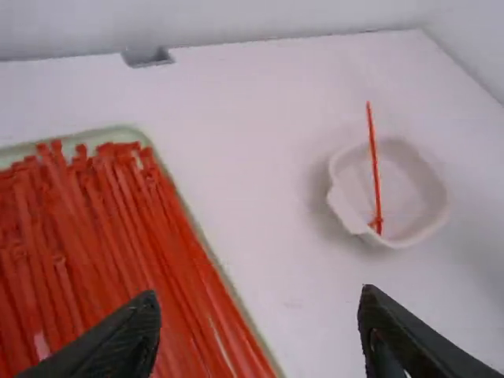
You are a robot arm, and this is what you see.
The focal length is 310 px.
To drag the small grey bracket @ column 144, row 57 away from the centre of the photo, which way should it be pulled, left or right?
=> Left
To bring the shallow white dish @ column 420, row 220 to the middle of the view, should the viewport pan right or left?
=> Right
